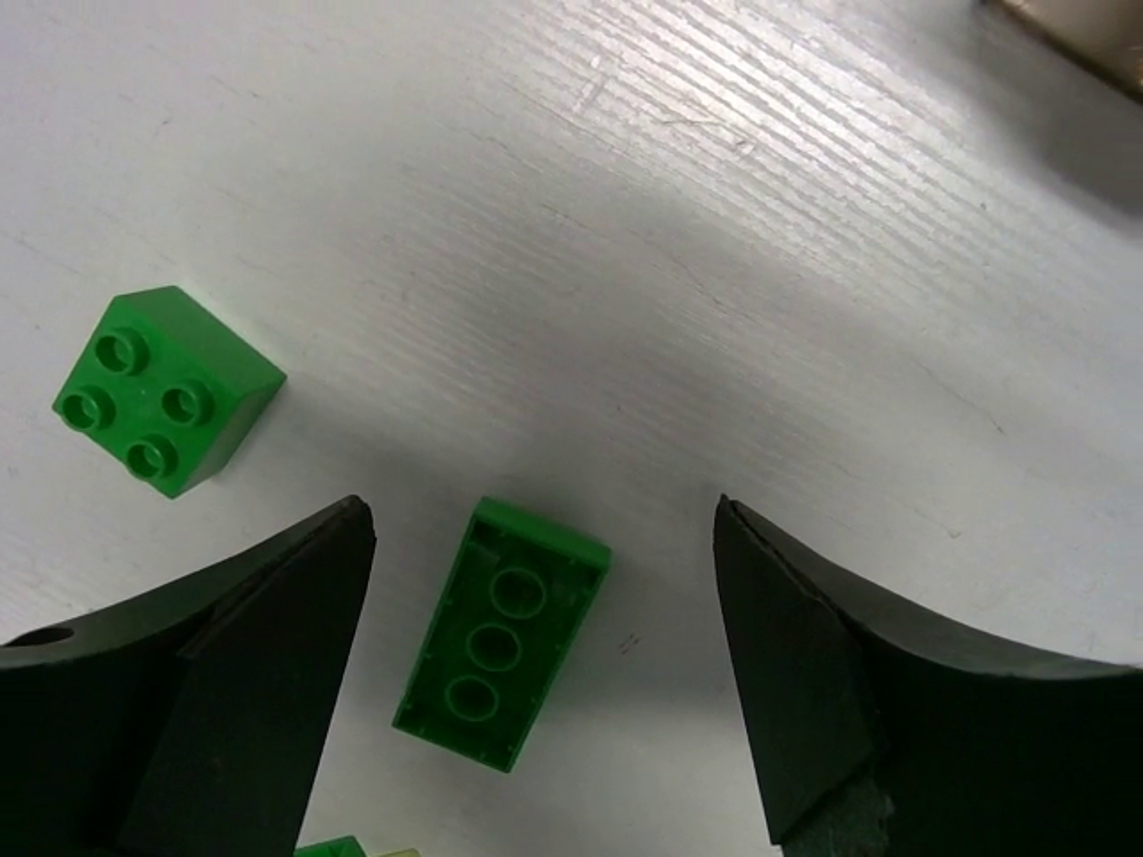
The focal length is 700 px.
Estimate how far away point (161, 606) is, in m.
0.087
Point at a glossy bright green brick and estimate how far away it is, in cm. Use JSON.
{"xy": [165, 388], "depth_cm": 13.8}
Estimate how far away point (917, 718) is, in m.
0.063
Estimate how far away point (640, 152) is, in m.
0.136
